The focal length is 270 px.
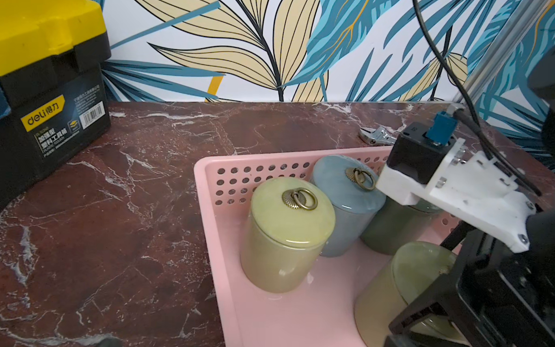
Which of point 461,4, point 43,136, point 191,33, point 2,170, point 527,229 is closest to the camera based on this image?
point 527,229

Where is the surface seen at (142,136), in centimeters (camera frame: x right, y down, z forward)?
(-20.7, -5.1, 40.4)

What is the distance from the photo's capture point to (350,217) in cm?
27.8

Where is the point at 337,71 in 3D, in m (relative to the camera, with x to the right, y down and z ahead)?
(0.127, -0.203, 0.622)

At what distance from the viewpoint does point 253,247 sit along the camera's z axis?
0.250 m

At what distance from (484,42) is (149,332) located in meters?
0.895

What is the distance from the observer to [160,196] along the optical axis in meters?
0.335

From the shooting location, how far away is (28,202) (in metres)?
0.284

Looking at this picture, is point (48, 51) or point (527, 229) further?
point (48, 51)

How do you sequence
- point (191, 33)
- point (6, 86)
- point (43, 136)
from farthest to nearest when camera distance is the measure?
point (191, 33) → point (43, 136) → point (6, 86)

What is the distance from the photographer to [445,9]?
628mm

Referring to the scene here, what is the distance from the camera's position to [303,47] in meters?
0.558

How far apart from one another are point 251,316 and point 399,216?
187 millimetres

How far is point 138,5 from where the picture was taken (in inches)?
16.21

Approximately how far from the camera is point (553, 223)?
0.554 ft

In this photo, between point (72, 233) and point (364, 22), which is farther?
point (364, 22)

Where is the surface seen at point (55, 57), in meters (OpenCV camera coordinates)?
(-0.231, -0.112, 0.270)

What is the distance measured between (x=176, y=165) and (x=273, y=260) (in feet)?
0.701

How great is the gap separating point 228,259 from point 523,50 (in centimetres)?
81.8

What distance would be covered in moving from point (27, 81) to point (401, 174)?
0.338 metres

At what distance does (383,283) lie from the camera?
0.240 meters

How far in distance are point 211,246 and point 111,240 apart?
0.146m
